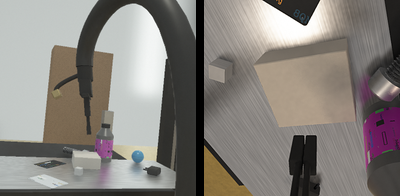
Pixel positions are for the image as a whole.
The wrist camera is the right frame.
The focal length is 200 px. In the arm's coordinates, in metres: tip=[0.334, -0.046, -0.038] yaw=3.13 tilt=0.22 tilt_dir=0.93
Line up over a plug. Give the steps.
Plug: at (312, 189)
Where the gripper would land: (316, 97)
Gap right in the image ≈ -0.011 m
Gap up in the image ≈ -0.194 m
Image right, in the arm's axes = (cos(yaw), sin(yaw)) = (cos(3.13), sin(3.13)) = (-1.000, 0.012)
Image up, in the arm's axes = (-sin(yaw), cos(yaw)) = (-0.012, -1.000)
Move = gap right × image right + gap up × image up = -0.011 × (-1.000, 0.012) + (-0.194) × (-0.012, -1.000) = (0.013, 0.194) m
Goal = tip + move = (0.334, -0.046) + (0.013, 0.194) = (0.347, 0.148) m
Length of the move = √(0.013² + 0.194²) = 0.194 m
Lined up to begin with (within 0.02 m)? 0.194 ≥ 0.02, so no
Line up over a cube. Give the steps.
Cube: at (220, 70)
Where the gripper would land: (316, 97)
Gap right in the image ≈ -0.106 m
Gap up in the image ≈ 0.016 m
Image right, in the arm's axes = (cos(yaw), sin(yaw)) = (cos(3.13), sin(3.13)) = (-1.000, 0.012)
Image up, in the arm's axes = (-sin(yaw), cos(yaw)) = (-0.012, -1.000)
Move = gap right × image right + gap up × image up = -0.106 × (-1.000, 0.012) + 0.016 × (-0.012, -1.000) = (0.106, -0.017) m
Goal = tip + move = (0.334, -0.046) + (0.106, -0.017) = (0.440, -0.063) m
Length of the move = √(0.106² + (-0.017)²) = 0.107 m
Lined up to begin with (within 0.02 m)? 0.107 ≥ 0.02, so no
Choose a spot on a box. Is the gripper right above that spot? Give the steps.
Box: at (309, 83)
Where the gripper would land: (316, 97)
Gap right in the image ≈ -0.007 m
Gap up in the image ≈ 0.015 m
Image right, in the arm's axes = (cos(yaw), sin(yaw)) = (cos(3.13), sin(3.13)) = (-1.000, 0.012)
Image up, in the arm's axes = (-sin(yaw), cos(yaw)) = (-0.012, -1.000)
Move = gap right × image right + gap up × image up = -0.007 × (-1.000, 0.012) + 0.015 × (-0.012, -1.000) = (0.007, -0.015) m
Goal = tip + move = (0.334, -0.046) + (0.007, -0.015) = (0.341, -0.061) m
Length of the move = √(0.007² + (-0.015)²) = 0.017 m
Lined up (within 0.02 m)? 0.017 < 0.02, so yes
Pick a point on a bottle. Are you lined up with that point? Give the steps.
Bottle: at (398, 152)
Where the gripper would land: (316, 97)
Gap right in the image ≈ 0.073 m
Gap up in the image ≈ -0.019 m
Image right, in the arm's axes = (cos(yaw), sin(yaw)) = (cos(3.13), sin(3.13)) = (-1.000, 0.012)
Image up, in the arm's axes = (-sin(yaw), cos(yaw)) = (-0.012, -1.000)
Move = gap right × image right + gap up × image up = 0.073 × (-1.000, 0.012) + (-0.019) × (-0.012, -1.000) = (-0.073, 0.020) m
Goal = tip + move = (0.334, -0.046) + (-0.073, 0.020) = (0.261, -0.026) m
Length of the move = √((-0.073)² + 0.020²) = 0.076 m
Lined up (within 0.02 m)? 0.076 ≥ 0.02, so no
